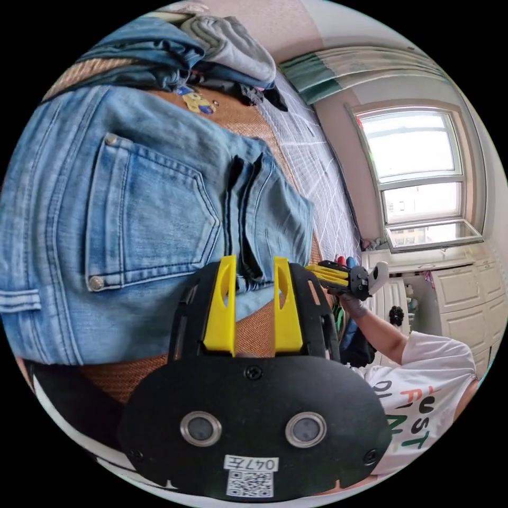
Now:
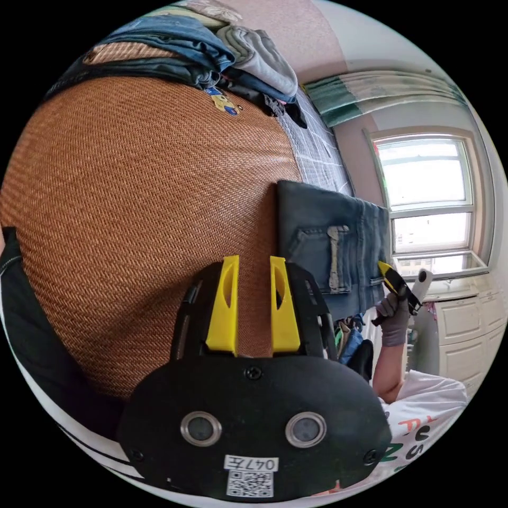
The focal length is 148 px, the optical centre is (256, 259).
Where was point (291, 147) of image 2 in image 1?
[274, 137]
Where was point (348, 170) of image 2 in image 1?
[332, 145]
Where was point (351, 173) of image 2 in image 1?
[335, 149]
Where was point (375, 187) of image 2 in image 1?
[361, 161]
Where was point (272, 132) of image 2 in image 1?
[253, 124]
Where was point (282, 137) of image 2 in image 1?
[264, 127]
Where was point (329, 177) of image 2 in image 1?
[315, 157]
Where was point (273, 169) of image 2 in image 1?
hidden
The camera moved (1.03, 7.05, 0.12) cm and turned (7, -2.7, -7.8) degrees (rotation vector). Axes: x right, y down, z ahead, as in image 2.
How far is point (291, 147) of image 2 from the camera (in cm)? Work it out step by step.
Match in image 1: (274, 137)
Lens distortion: too large to triangulate
Estimated depth ≈ 58.1 cm
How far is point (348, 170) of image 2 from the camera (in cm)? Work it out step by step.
Match in image 1: (332, 145)
Lens distortion: too large to triangulate
Estimated depth ≈ 212.9 cm
